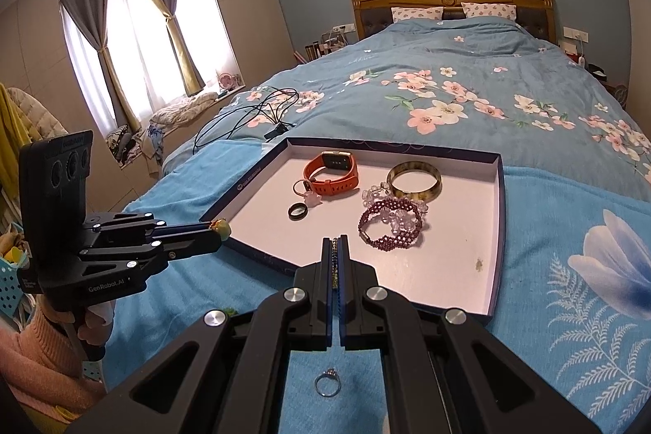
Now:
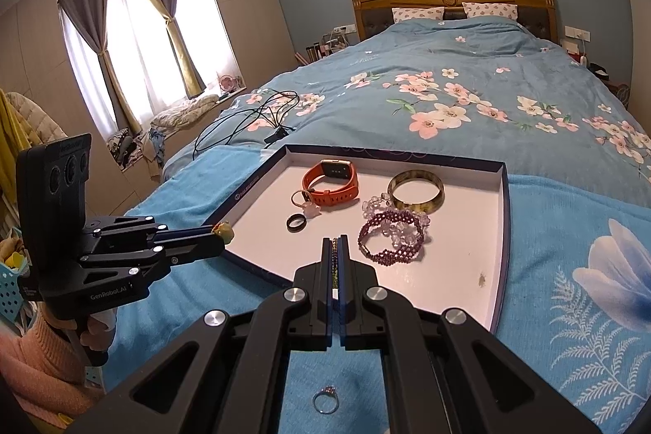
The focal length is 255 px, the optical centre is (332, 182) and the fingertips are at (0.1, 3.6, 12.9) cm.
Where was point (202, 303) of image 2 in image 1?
[204, 290]
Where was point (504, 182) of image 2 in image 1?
[500, 172]
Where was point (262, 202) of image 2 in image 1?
[263, 193]
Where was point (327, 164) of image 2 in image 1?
[327, 156]
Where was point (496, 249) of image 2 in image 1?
[492, 236]
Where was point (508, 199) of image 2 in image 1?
[503, 189]
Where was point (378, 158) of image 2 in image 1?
[377, 150]
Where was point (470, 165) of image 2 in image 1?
[466, 157]
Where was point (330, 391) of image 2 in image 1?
[332, 373]
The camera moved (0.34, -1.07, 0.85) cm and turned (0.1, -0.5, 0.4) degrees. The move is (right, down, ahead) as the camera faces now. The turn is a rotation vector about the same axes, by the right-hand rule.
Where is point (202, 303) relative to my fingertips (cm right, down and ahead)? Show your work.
Match in image 1: (204, 290)
Lens distortion: too large to triangulate
Depth by eye ≈ 21.3 cm
Right of the camera ≈ -13.2 cm
Down from the camera ≈ 12.3 cm
Offset = (right, down, depth) − fingertips = (-13.2, 12.3, 21.3) − (0.1, 3.6, 12.9) = (-13.3, 8.7, 8.4) cm
Would closing now pinch that exact spot? no
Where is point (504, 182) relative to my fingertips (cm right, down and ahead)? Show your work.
Match in image 1: (500, 172)
Lens distortion: too large to triangulate
Depth by eye ≈ 21.3 cm
Right of the camera ≈ 17.3 cm
Down from the camera ≈ -0.1 cm
Offset = (right, down, depth) − fingertips = (17.3, -0.1, 21.3) − (0.1, 3.6, 12.9) = (17.2, -3.7, 8.4) cm
Would closing now pinch that exact spot? no
